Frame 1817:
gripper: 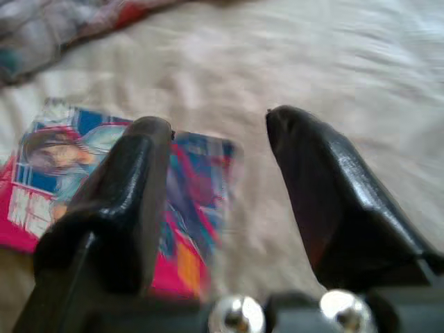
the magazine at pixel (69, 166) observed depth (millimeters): 293
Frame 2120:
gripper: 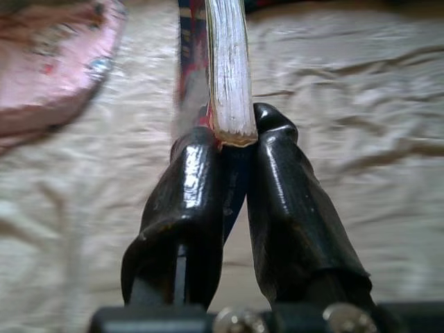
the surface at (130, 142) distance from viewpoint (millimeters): 599
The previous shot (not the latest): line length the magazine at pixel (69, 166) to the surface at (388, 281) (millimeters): 305
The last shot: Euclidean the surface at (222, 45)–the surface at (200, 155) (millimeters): 42
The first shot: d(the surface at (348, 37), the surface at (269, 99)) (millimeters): 235
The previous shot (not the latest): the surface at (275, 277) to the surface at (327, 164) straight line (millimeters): 229
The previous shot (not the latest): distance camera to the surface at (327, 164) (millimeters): 64
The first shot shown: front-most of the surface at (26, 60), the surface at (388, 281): surface at (388, 281)
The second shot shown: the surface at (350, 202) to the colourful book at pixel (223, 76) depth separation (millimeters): 357
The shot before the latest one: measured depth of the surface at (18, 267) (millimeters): 250
